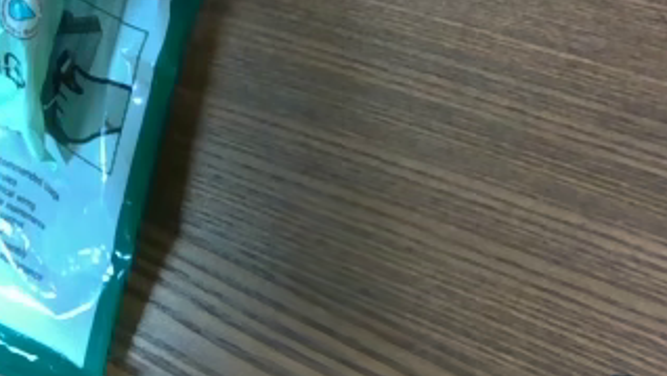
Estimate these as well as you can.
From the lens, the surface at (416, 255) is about 17.0 cm away.
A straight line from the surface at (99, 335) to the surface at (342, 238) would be 7.5 cm long.
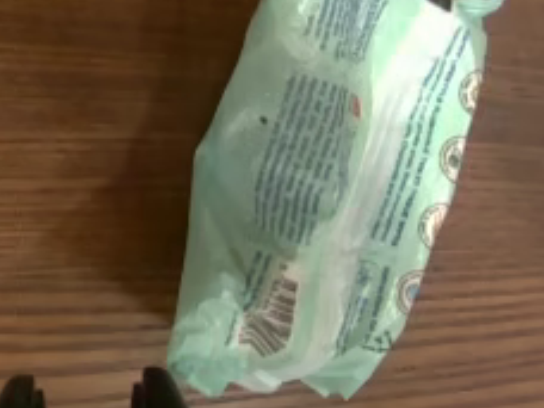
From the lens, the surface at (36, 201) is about 18.7 cm away.
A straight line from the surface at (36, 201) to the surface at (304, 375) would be 8.5 cm long.
